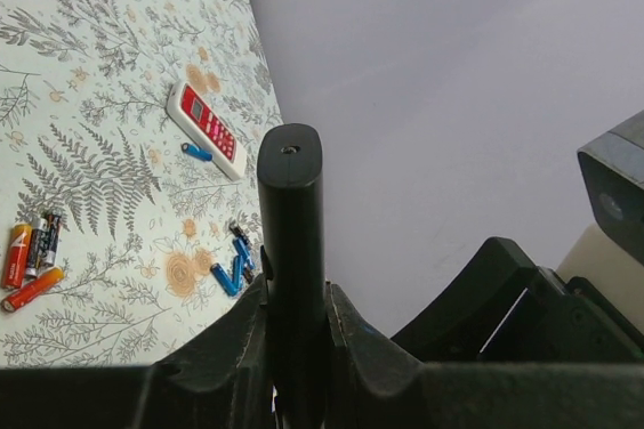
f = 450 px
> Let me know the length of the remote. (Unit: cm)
Approximately 13.3 cm.
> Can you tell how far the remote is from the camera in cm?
Roughly 50.1 cm.
